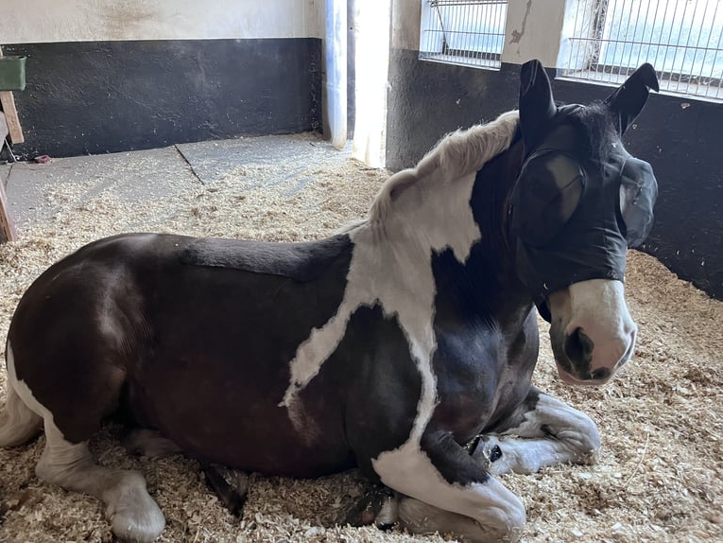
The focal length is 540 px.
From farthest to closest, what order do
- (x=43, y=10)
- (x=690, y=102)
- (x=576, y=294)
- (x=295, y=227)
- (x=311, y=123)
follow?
1. (x=311, y=123)
2. (x=43, y=10)
3. (x=295, y=227)
4. (x=690, y=102)
5. (x=576, y=294)

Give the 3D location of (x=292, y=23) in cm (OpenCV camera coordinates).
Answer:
(-89, -320, 698)

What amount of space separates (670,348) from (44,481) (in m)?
2.40

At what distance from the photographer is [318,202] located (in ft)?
14.4

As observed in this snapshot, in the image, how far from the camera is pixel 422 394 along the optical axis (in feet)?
4.38

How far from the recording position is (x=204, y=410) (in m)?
1.47

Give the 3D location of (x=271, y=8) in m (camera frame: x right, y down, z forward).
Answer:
(-1.14, -3.33, 6.84)

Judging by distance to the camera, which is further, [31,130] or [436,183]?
[31,130]

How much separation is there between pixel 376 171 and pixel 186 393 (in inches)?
165

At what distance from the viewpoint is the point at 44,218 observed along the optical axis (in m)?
4.03

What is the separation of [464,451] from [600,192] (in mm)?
722

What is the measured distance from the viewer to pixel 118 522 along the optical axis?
4.49 feet

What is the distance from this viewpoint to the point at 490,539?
4.40 ft

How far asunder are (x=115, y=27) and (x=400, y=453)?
6.47 meters

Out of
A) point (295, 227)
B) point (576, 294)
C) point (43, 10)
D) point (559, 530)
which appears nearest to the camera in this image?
point (576, 294)

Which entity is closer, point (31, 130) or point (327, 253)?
point (327, 253)

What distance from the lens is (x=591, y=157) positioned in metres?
1.11

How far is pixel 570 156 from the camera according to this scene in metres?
1.11

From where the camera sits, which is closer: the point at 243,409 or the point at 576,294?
the point at 576,294

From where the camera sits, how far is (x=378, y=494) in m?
1.50

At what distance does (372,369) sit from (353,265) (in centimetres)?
29

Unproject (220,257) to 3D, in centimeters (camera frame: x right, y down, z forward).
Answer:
(-40, -4, 152)

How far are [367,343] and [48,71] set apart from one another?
6185mm
